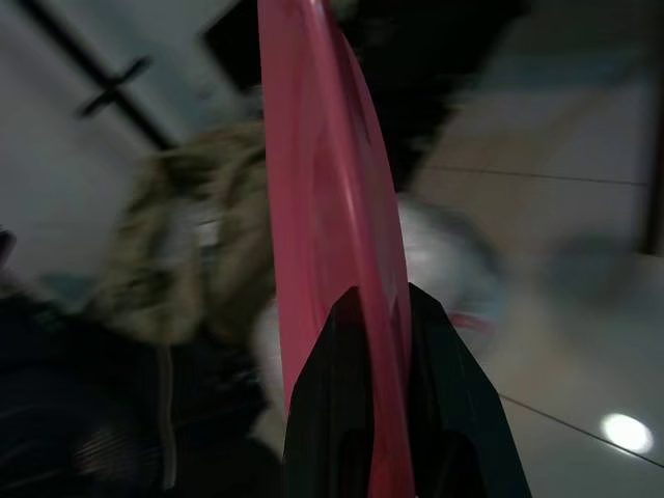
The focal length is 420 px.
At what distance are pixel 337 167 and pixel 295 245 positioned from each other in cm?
12.5

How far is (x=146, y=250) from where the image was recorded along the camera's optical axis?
2.940 ft

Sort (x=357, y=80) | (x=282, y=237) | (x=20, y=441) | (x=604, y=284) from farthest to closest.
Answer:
(x=604, y=284) → (x=20, y=441) → (x=282, y=237) → (x=357, y=80)

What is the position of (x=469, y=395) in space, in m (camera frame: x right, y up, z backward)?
(0.023, -0.025, -0.070)

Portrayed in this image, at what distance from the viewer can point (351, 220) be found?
71mm

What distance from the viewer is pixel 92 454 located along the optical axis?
0.664m

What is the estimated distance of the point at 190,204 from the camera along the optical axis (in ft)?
3.231

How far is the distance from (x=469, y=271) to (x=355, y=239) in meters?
0.791

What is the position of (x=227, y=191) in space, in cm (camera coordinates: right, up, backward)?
(-22.4, 11.4, -90.7)

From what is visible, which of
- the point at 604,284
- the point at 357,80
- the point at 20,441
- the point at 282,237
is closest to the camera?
the point at 357,80

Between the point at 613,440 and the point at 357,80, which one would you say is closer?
the point at 357,80

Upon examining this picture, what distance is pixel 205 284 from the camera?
80.4 cm

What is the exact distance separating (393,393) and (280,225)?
0.489 feet

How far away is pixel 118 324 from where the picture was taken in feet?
2.686

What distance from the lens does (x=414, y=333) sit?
80 mm

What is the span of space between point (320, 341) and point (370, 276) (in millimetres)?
18

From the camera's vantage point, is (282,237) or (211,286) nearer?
(282,237)

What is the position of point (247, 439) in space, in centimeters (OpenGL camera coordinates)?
(-19.9, -45.3, -98.8)

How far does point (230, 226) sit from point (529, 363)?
25.04 inches

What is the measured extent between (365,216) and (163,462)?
2.777 feet

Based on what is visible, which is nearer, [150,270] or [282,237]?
[282,237]

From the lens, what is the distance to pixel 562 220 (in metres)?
0.971

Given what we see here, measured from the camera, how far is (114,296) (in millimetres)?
845
